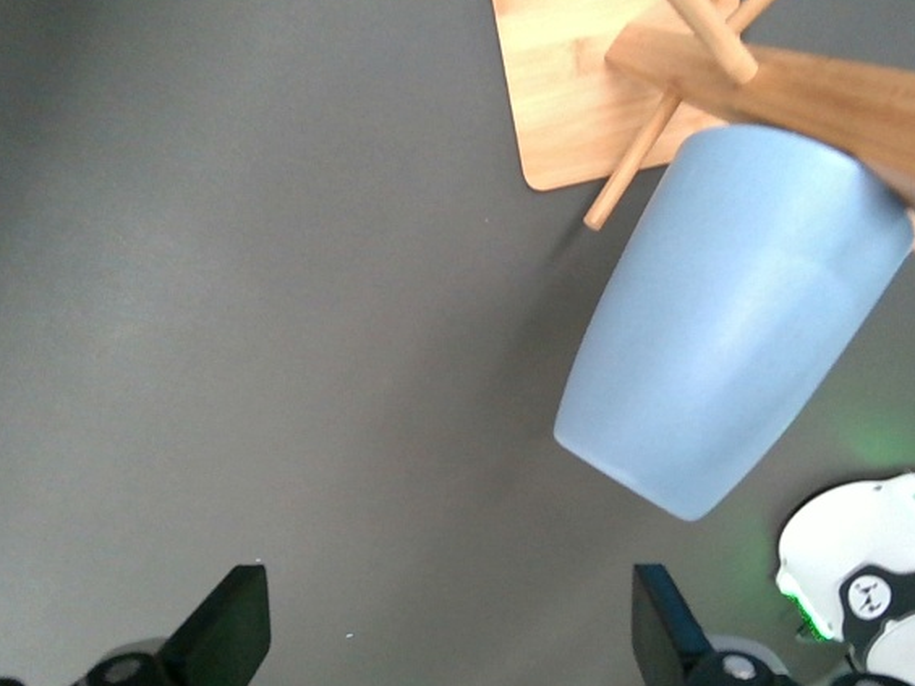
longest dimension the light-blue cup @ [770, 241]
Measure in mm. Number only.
109
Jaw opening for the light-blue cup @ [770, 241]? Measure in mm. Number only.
72
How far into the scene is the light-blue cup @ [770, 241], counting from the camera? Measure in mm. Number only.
170
